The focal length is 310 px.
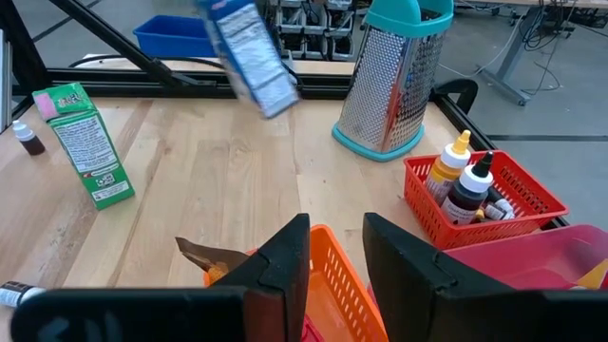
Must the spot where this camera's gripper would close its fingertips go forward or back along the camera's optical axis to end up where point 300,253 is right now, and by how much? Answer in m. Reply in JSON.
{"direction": "back", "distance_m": 0.033}

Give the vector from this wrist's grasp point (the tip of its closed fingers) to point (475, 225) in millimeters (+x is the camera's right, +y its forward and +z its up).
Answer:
(163, 204, -36)

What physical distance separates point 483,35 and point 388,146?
164.21 inches

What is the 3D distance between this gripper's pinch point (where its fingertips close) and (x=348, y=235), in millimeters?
257

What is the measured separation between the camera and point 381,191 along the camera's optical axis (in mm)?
416

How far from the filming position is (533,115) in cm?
243.2

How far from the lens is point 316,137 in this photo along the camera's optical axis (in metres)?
0.498

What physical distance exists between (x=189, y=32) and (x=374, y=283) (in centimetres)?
239.7

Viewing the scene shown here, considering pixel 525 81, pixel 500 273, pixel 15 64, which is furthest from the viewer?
pixel 525 81

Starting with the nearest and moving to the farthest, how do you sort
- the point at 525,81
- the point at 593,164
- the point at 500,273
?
the point at 500,273
the point at 593,164
the point at 525,81

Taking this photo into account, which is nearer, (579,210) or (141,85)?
(141,85)

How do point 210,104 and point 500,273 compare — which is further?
point 210,104

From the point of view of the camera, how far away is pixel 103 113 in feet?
1.635

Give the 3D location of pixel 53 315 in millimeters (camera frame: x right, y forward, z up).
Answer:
(-30, 36, -17)

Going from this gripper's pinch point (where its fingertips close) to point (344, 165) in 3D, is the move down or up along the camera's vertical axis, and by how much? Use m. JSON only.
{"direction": "up", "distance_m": 0.029}

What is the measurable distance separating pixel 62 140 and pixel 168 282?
168 mm

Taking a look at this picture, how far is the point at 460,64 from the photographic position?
9.703 ft

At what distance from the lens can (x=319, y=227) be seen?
27.6 cm

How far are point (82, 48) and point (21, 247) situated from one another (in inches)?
116.59

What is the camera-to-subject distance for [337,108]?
1.873ft

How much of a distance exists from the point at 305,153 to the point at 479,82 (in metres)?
2.942

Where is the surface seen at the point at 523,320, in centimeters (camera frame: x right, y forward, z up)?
(2.7, 3.7, -1.8)

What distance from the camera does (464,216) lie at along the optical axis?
32.1cm

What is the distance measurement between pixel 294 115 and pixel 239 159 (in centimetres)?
14.9

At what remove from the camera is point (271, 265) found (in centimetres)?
6.8

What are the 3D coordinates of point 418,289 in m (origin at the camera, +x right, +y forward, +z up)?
(0.024, 0.065, -0.025)

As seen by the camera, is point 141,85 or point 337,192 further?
point 141,85
